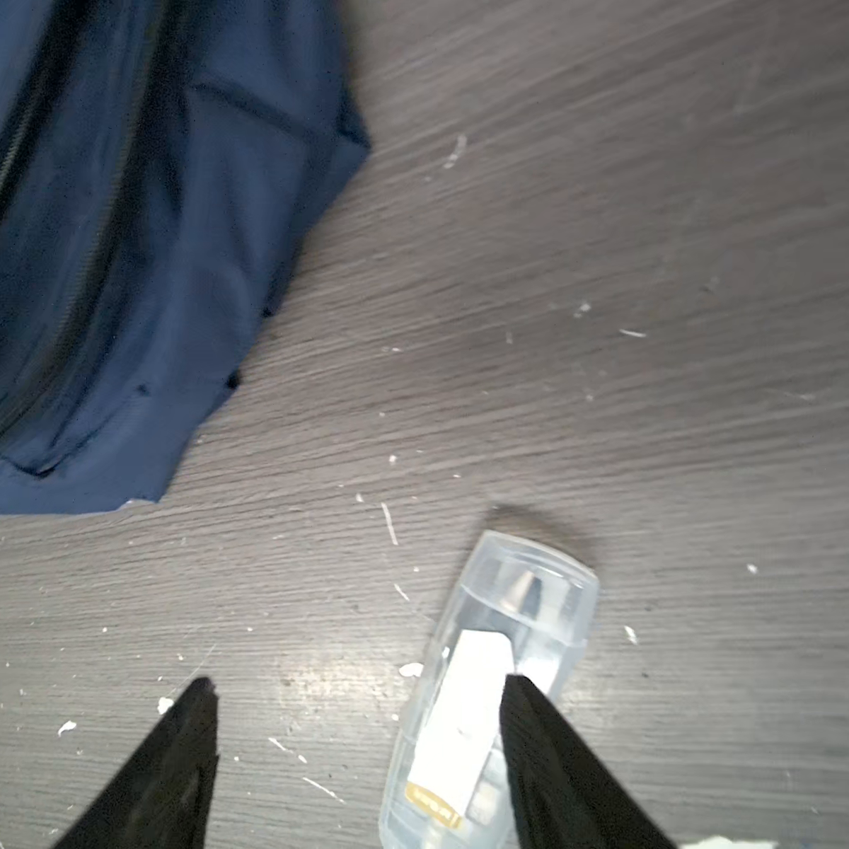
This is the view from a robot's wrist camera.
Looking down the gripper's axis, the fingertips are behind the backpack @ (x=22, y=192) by 4.4 in.
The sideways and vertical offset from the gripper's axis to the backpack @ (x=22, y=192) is 4.7 in left and 3.2 in up.
